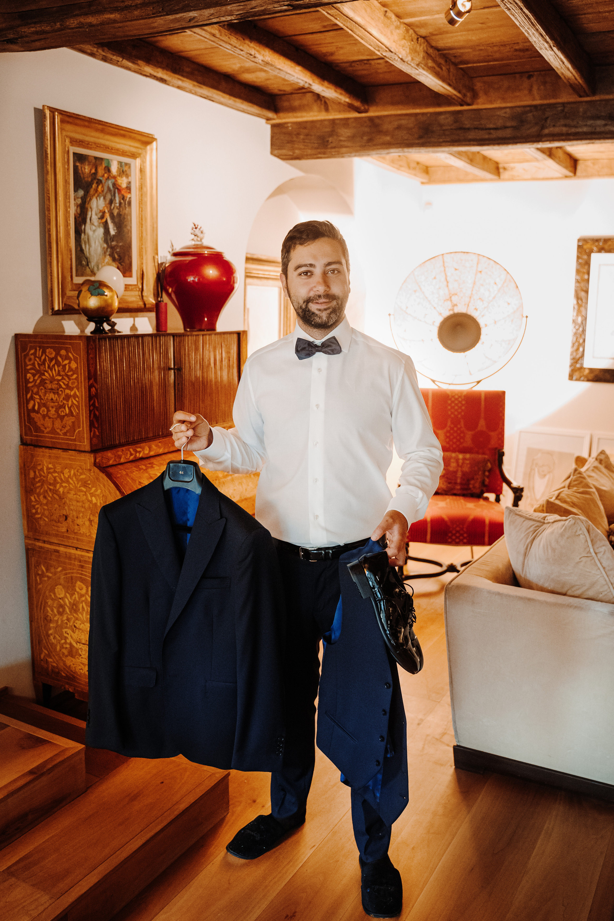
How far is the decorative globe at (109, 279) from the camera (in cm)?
267.2
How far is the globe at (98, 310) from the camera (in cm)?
251.1
